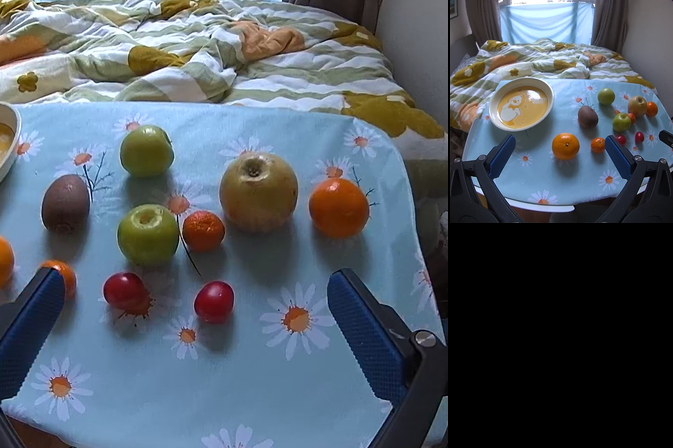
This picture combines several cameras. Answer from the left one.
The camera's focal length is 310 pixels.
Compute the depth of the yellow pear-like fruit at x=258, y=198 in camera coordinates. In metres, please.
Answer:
Estimated at 0.250 metres.
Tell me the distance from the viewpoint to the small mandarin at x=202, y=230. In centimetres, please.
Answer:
25.7 centimetres.
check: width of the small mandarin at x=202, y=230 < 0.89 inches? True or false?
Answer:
false
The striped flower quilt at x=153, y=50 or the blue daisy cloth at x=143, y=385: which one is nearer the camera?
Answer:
Looks like the blue daisy cloth.
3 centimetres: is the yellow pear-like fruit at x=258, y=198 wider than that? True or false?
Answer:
true
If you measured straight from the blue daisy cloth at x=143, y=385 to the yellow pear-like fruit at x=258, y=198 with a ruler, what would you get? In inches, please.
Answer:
Approximately 7.0 inches.
